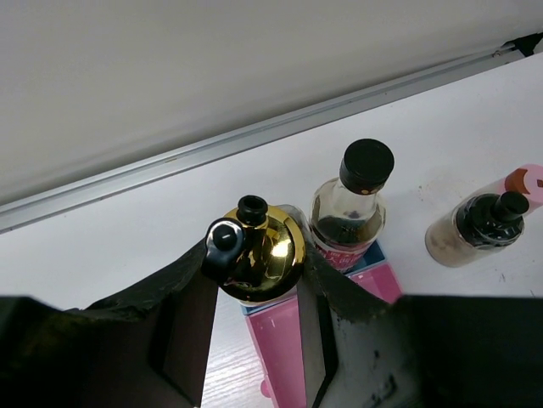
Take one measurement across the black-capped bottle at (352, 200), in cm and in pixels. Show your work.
True size ≈ 5.7 cm
Opposite edges: (326, 182), (384, 223)
Size in pixels = √((384 − 326)² + (223 − 182)²) = 71 px
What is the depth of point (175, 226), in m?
0.463
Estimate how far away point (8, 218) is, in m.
0.483
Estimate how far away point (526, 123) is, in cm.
50.6
